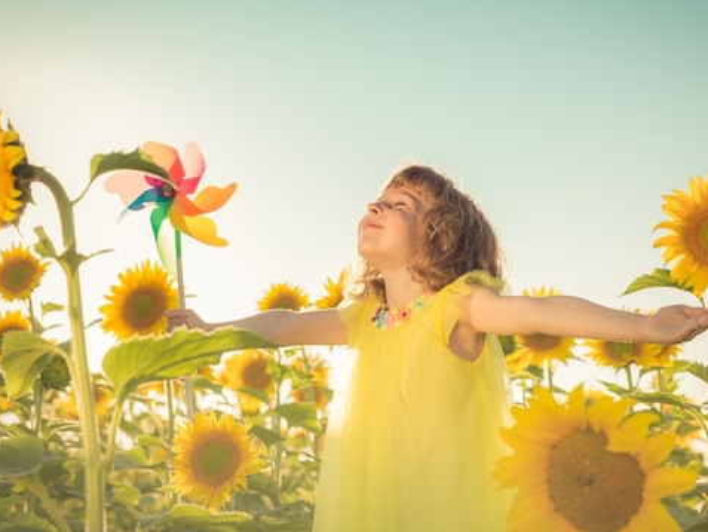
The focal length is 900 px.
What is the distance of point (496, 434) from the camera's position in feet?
8.33

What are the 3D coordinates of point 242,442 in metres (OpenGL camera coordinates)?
(-0.40, -0.63, -3.25)

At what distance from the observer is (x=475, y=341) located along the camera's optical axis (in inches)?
104

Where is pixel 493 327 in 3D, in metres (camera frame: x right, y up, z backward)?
(0.38, -0.17, -2.47)

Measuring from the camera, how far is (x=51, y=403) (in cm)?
457

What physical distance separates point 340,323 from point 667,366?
165cm

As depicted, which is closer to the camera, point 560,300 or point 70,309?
point 70,309

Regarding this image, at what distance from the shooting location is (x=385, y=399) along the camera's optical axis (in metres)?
2.60

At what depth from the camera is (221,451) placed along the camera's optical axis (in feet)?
10.5

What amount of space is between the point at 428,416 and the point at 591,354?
6.14ft

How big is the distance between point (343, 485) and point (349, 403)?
258 mm

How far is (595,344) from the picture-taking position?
4.16 metres

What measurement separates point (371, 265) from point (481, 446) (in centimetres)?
76

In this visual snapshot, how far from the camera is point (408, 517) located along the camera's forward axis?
2.41 meters

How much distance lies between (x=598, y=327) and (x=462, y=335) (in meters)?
0.54

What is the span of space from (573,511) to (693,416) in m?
1.45

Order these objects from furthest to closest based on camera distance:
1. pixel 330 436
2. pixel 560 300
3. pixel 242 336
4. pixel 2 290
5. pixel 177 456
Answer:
pixel 2 290 > pixel 177 456 > pixel 330 436 > pixel 560 300 > pixel 242 336

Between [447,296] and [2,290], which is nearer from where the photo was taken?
[447,296]

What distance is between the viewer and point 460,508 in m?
2.40

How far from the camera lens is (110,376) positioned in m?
1.59

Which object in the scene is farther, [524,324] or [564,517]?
[524,324]

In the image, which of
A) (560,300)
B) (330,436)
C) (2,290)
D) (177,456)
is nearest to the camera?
(560,300)

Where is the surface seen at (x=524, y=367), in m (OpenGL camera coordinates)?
(0.78, -0.47, -4.10)
